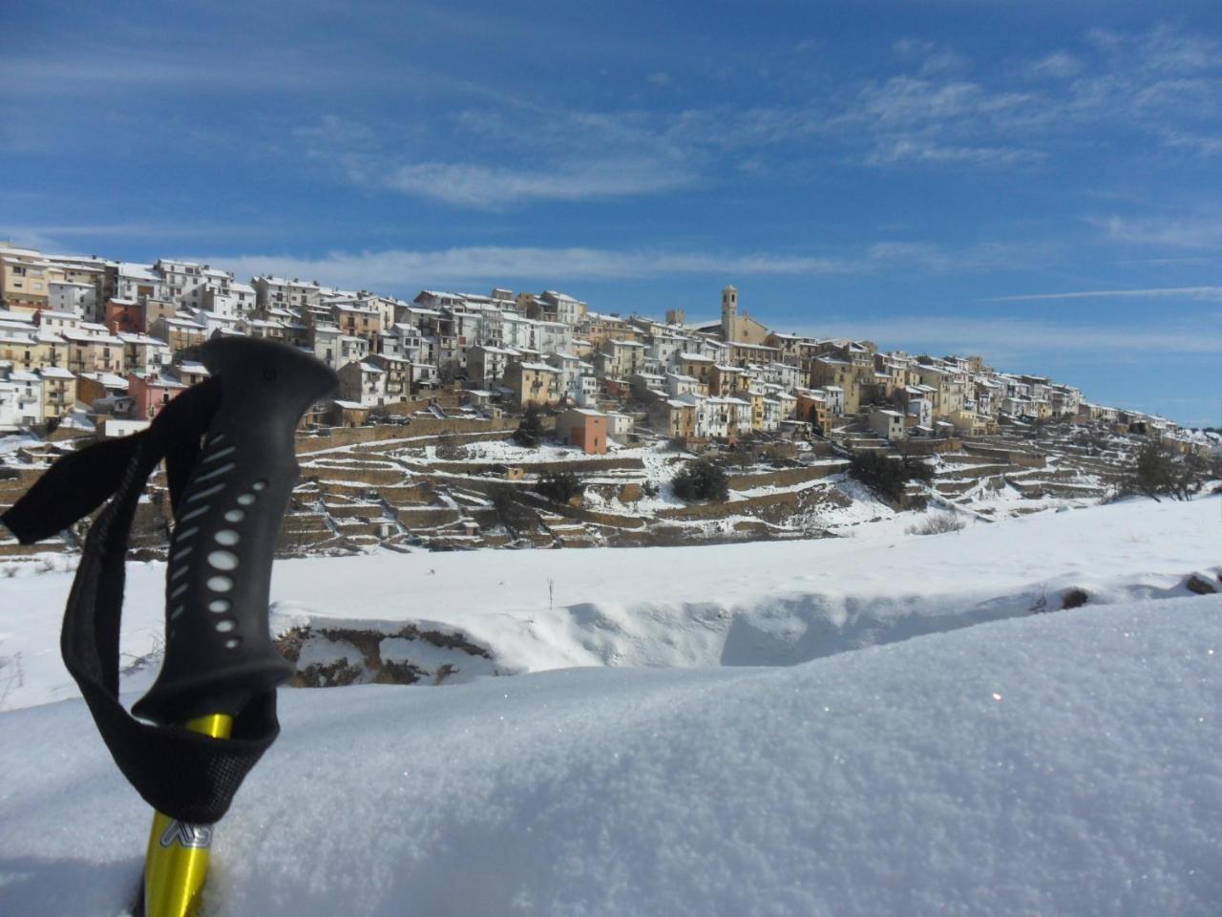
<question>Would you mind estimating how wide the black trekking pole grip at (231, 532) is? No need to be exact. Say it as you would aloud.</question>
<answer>four centimetres</answer>
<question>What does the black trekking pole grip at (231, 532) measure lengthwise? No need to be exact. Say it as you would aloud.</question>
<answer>fourteen centimetres</answer>
